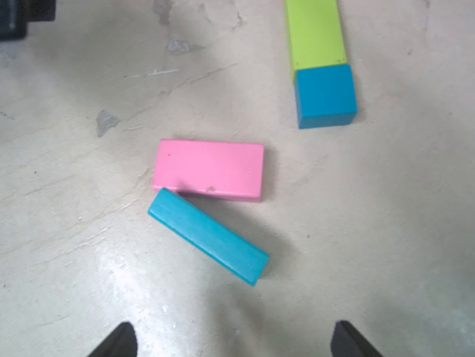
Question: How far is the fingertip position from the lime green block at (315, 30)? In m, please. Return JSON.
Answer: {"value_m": 0.161}

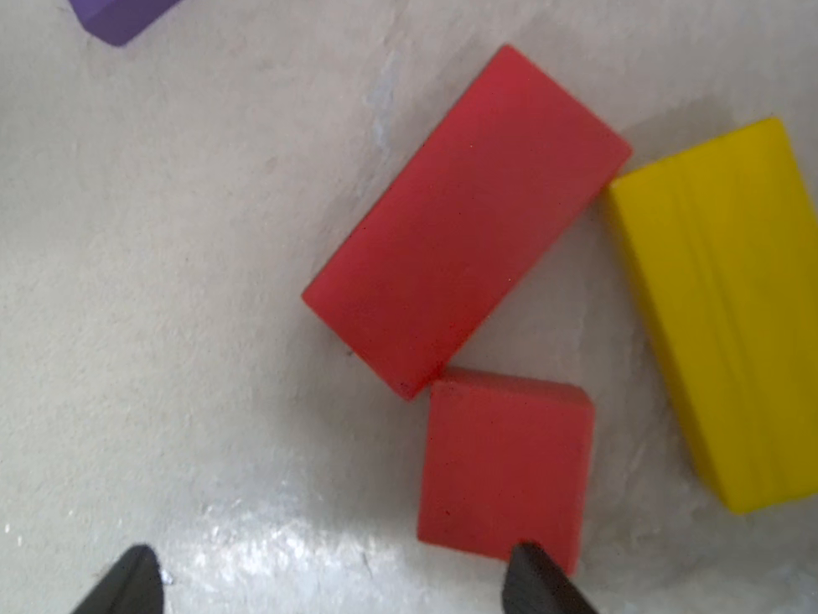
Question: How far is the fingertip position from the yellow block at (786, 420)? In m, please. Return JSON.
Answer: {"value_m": 0.083}

